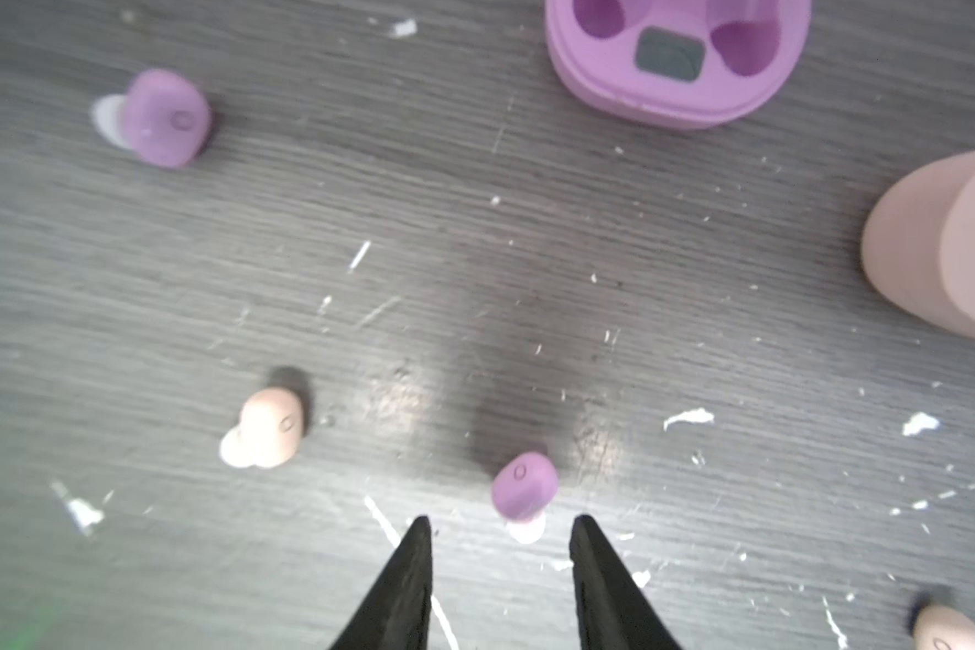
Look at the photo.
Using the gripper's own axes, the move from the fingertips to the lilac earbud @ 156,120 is 8cm left, 9cm up and 4cm forward.
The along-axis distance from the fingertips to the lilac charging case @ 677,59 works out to 4cm.
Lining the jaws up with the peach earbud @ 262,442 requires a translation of 7cm left and 1cm up.
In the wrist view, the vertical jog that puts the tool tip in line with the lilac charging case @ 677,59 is 10cm up.
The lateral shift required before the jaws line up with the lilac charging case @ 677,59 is 4cm right.
